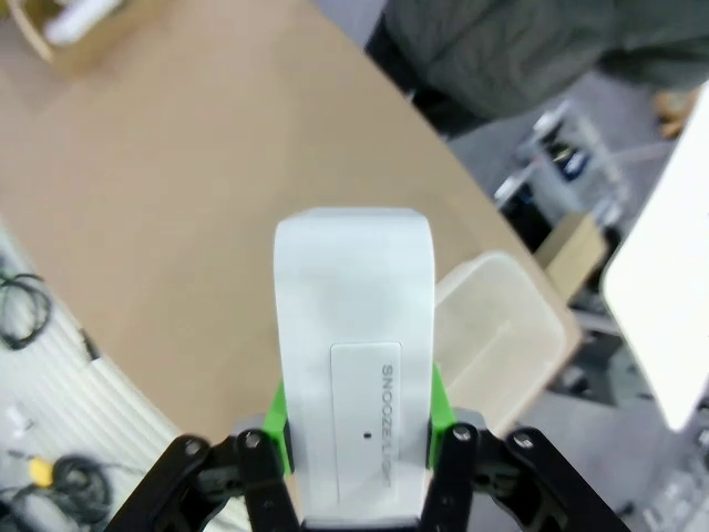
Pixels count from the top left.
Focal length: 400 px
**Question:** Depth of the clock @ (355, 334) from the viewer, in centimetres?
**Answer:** 10.8 cm

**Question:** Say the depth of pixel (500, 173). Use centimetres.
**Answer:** 166.1 cm

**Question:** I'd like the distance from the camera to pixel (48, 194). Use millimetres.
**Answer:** 479 mm

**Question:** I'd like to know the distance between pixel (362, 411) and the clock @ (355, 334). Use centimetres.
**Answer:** 2.5 cm

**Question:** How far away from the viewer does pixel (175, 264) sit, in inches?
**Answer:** 20.9 in

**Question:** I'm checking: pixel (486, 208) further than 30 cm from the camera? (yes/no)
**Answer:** Yes

